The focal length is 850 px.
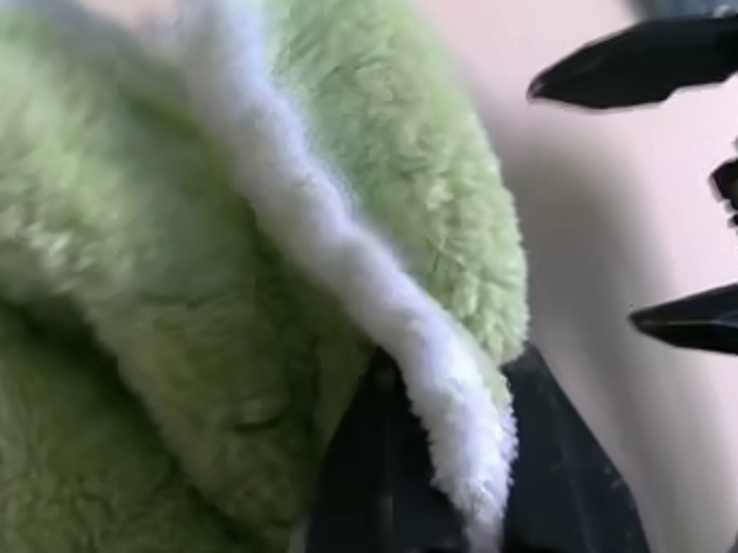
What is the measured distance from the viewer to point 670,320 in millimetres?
211

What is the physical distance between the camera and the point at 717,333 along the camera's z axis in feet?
0.71

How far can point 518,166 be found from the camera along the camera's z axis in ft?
0.96

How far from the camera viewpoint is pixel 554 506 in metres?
0.08

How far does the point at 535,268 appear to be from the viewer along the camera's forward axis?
0.933ft

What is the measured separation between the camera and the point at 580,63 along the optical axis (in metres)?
0.24

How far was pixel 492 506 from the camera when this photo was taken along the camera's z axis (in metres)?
0.08
